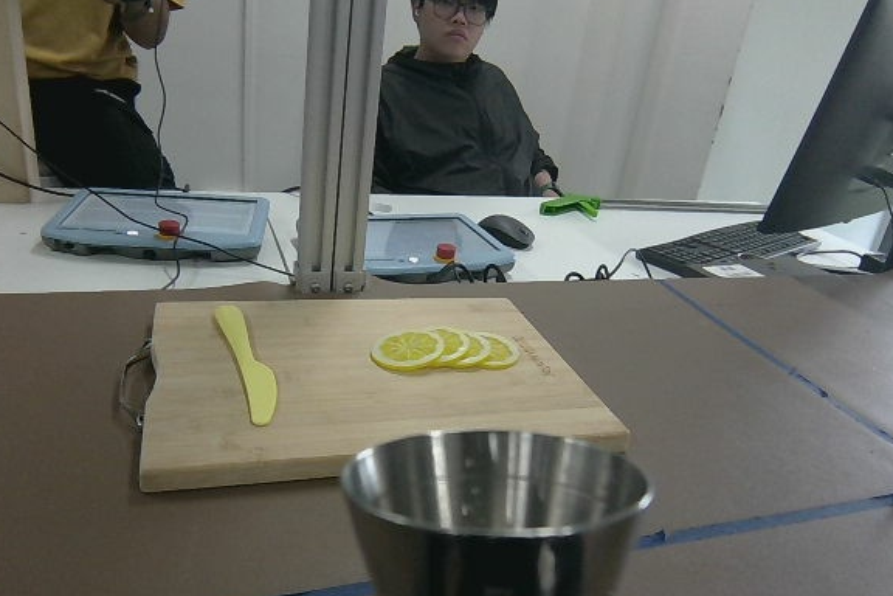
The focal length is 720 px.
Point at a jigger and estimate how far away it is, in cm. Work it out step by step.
Pixel: (521, 561)
Endpoints: (369, 569), (620, 569)
Size in pixels = 620 − 369 = 251 px
Physical size ≈ 4.9 cm
Depth = focal length × physical size ÷ size in pixels = 720 × 4.9 ÷ 251 = 14.1 cm
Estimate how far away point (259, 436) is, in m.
0.461
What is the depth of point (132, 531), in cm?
39.9
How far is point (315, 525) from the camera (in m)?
0.420
